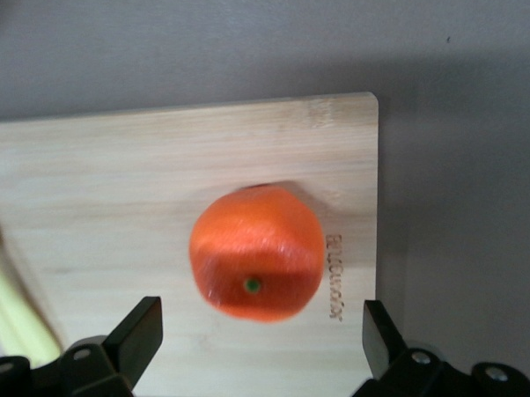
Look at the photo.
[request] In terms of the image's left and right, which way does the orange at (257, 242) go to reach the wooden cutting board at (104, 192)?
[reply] Left
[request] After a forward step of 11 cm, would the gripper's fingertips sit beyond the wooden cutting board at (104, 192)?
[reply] Yes
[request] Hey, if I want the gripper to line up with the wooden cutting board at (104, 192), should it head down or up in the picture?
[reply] Up
